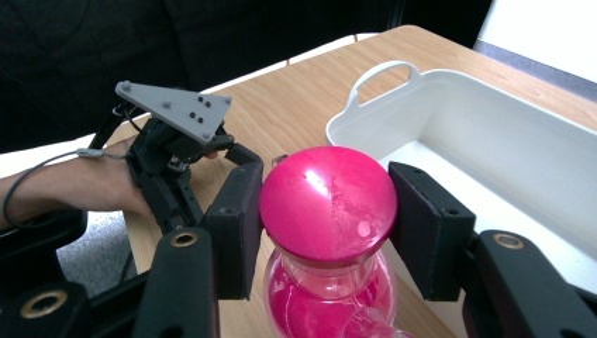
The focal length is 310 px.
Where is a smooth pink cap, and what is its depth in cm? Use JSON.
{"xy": [328, 202], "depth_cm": 7.9}
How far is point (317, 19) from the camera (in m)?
1.37
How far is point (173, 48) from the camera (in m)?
1.10
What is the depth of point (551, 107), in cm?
41.9
